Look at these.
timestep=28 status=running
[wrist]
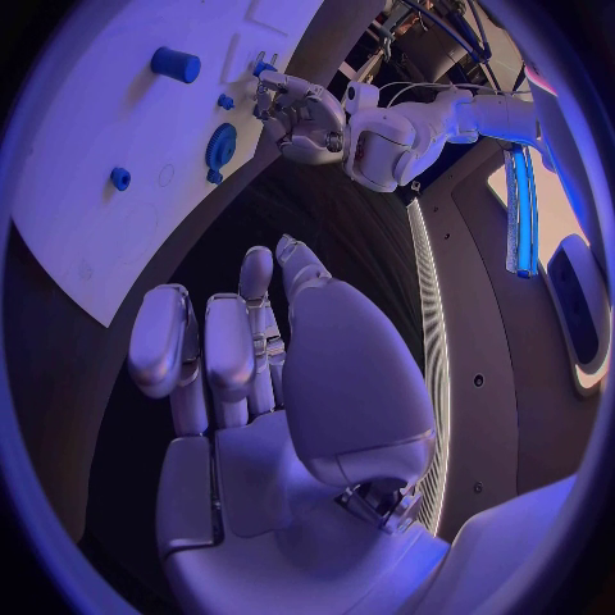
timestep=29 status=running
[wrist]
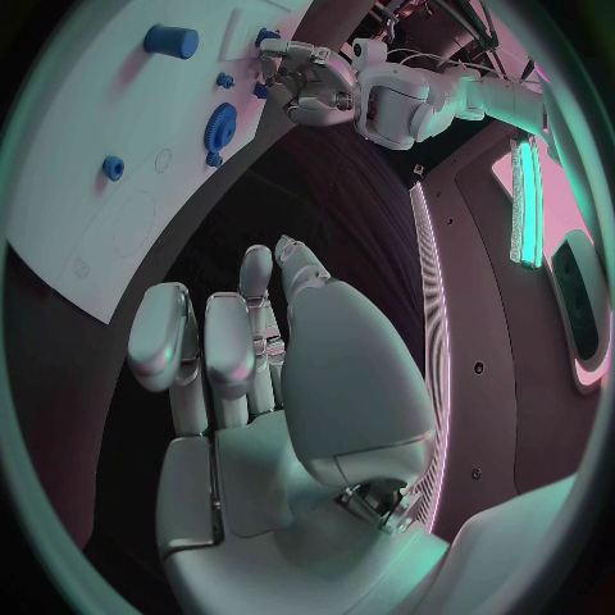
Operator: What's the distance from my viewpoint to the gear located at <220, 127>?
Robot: 0.167 m
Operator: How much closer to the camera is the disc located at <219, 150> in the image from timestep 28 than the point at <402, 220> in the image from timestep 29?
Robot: 1.518 m
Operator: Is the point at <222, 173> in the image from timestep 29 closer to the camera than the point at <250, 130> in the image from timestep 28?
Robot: no
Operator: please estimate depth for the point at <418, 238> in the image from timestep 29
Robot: 1.860 m
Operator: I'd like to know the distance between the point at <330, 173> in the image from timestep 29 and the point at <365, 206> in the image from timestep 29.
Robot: 0.368 m
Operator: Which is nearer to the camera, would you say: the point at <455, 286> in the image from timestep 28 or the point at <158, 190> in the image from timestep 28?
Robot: the point at <158, 190> in the image from timestep 28
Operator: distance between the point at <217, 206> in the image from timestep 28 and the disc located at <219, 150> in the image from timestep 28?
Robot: 0.182 m
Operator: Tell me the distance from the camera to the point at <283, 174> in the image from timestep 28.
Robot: 0.896 m
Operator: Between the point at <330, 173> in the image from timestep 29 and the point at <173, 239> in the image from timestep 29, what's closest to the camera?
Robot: the point at <173, 239> in the image from timestep 29
